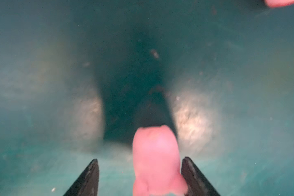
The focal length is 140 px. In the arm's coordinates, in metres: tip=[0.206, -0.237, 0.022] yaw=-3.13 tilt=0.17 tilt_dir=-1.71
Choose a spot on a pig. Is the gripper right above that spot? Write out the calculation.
Pig: pixel (155, 163)
Going straight down, the gripper lands at: (140, 161)
Offset right in the picture ≈ 0.009 m
Offset up in the picture ≈ 0.007 m
Picture right, in the arm's axes = (cos(yaw), sin(yaw)) = (cos(-3.13), sin(-3.13)) = (-1.000, -0.012)
Picture up, in the arm's axes = (-sin(yaw), cos(yaw)) = (0.012, -1.000)
Move = offset right × picture right + offset up × picture up = 0.009 × (-1.000, -0.012) + 0.007 × (0.012, -1.000) = (-0.009, -0.007) m
Goal = tip + move = (0.206, -0.237) + (-0.009, -0.007) = (0.197, -0.244) m
Distance to move = √((-0.009)² + (-0.007)²) = 0.011 m
Lined up (within 0.02 m)? 0.011 < 0.02, so yes
